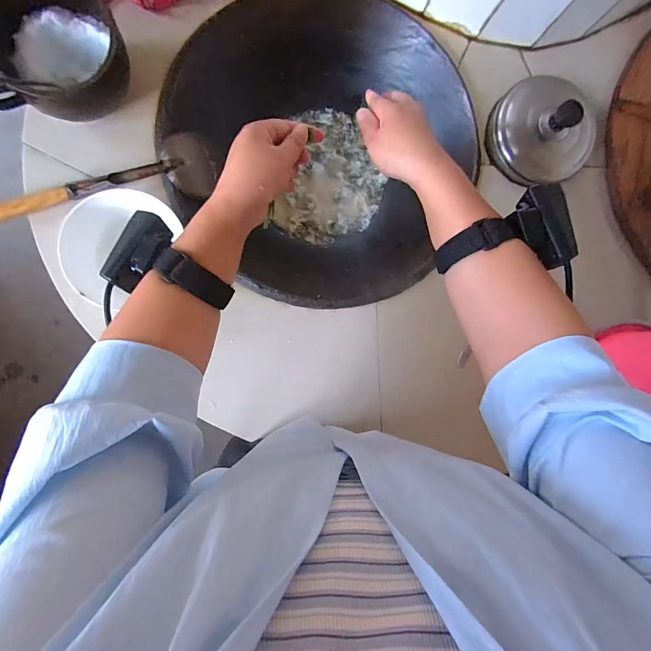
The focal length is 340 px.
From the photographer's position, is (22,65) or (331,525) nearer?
(331,525)

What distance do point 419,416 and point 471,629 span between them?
40.6cm

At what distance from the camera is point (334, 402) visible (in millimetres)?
553

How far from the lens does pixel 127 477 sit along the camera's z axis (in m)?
0.208

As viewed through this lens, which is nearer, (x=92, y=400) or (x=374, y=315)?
(x=92, y=400)

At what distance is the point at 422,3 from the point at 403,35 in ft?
0.154

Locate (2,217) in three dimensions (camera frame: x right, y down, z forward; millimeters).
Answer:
(-452, -151, 456)

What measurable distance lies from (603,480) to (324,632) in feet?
0.561

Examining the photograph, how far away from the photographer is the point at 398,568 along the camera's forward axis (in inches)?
6.98

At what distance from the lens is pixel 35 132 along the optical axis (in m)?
0.466

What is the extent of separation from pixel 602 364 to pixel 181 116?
636 mm

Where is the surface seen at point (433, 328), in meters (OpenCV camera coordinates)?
(0.165, 0.005, 0.523)

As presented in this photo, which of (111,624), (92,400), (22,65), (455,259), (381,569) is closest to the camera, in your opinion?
(111,624)

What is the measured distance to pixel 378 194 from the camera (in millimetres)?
658

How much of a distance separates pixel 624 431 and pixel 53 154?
72.5 cm

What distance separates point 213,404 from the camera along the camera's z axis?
0.510 metres

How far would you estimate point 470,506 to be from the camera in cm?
21.0

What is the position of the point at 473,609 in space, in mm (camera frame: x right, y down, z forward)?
(69, 133, 160)

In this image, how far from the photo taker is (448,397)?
52.0cm

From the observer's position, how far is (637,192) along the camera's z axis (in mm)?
598

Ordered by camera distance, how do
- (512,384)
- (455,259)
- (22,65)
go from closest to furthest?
(512,384)
(455,259)
(22,65)

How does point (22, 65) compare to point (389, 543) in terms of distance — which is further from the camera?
point (22, 65)

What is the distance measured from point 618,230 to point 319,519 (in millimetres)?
727
